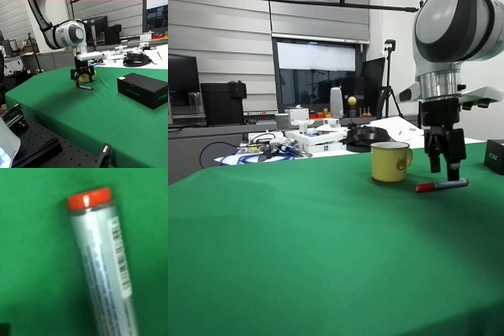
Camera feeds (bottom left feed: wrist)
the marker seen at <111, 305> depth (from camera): 16.6 centimeters
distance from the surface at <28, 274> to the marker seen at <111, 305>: 3.7 centimeters
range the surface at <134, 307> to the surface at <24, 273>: 4.8 centimeters
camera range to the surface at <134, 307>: 17.4 centimeters
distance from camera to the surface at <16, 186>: 16.7 centimeters
